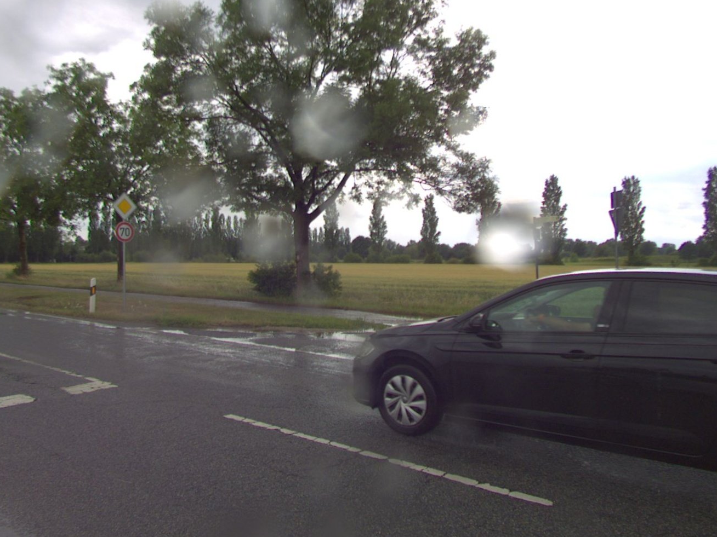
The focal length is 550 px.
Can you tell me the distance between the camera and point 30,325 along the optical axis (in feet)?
41.4

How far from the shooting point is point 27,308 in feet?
59.2

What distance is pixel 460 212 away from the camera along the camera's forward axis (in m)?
19.9

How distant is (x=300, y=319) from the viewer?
13.6 meters

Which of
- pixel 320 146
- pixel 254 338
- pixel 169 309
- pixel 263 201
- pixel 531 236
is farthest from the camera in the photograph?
pixel 263 201

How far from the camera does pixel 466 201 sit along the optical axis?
19.1 m

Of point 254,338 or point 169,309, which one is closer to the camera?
point 254,338

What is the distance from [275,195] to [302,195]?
1.14 meters

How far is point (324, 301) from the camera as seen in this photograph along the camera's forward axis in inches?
793

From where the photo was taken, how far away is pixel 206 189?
78.1ft

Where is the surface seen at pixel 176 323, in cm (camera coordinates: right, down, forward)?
(-449, 133, 1323)

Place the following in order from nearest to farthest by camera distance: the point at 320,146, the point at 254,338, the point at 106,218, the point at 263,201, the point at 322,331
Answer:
the point at 254,338 → the point at 322,331 → the point at 320,146 → the point at 263,201 → the point at 106,218

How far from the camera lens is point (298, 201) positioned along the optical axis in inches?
793

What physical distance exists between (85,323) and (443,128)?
1146 cm

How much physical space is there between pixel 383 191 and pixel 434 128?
1053 centimetres

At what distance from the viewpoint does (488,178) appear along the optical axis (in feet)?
63.1

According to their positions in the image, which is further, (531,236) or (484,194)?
(484,194)

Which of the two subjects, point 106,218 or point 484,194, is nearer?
point 484,194

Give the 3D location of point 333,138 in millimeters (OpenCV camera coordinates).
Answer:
(-792, -3985, 17117)

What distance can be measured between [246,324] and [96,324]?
397 cm

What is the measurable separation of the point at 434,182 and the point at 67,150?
2422 cm

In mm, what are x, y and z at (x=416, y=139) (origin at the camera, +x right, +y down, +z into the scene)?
(1633, -3518, 15408)

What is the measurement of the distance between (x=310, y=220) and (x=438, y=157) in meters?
5.47
